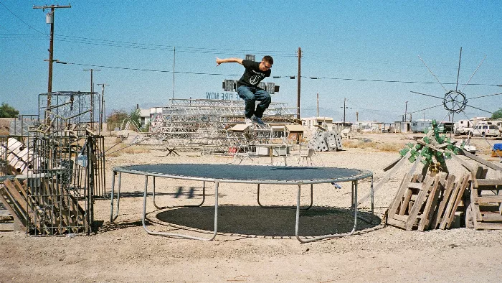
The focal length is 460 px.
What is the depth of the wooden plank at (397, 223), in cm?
861.7
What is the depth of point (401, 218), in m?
8.58
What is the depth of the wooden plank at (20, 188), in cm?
780.1
